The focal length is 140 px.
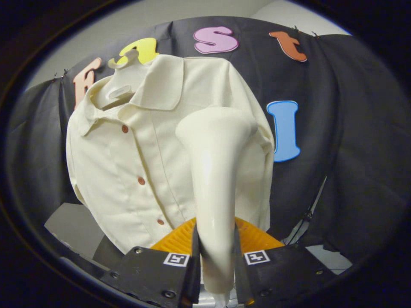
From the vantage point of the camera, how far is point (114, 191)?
0.719 ft

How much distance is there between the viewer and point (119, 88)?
18.7cm

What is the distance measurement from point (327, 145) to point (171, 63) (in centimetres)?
72.4

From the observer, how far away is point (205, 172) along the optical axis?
110 millimetres

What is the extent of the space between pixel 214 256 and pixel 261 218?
0.21 metres

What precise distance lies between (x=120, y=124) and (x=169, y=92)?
0.10 m

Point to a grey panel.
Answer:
(73, 226)

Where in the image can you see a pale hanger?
(122, 79)

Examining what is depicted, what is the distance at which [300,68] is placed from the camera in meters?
0.41

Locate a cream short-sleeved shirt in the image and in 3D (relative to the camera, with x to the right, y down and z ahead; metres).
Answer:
[142, 158], at (-0.100, 0.007, 0.205)

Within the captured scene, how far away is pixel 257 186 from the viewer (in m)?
0.22

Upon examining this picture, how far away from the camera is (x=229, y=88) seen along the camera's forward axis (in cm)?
19.1

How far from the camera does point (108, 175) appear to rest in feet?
0.70

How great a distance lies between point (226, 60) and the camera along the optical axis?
0.20 metres

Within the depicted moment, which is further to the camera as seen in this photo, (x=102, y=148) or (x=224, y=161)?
(x=102, y=148)

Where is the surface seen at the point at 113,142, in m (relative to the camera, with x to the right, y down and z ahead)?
(-0.158, -0.024, 0.201)

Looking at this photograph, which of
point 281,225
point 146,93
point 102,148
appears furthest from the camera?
point 281,225

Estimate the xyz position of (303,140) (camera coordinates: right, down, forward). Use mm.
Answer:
(443, -78, 519)

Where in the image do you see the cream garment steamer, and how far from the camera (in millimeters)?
(214, 171), 109 millimeters

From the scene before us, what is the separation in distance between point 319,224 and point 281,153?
75.4 centimetres

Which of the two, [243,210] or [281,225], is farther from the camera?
[281,225]
